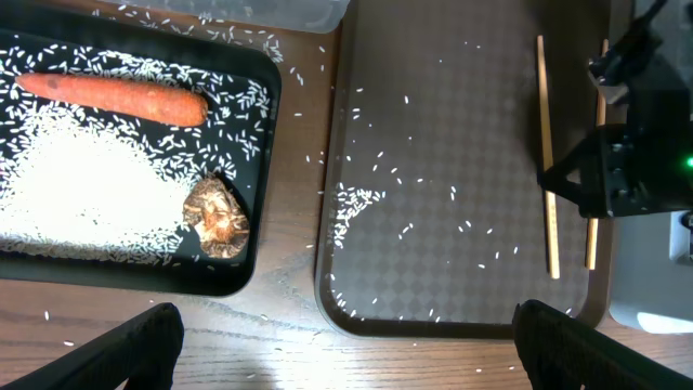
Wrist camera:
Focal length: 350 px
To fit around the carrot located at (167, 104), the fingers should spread 23 millimeters.
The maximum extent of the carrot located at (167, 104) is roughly 138 millimeters.
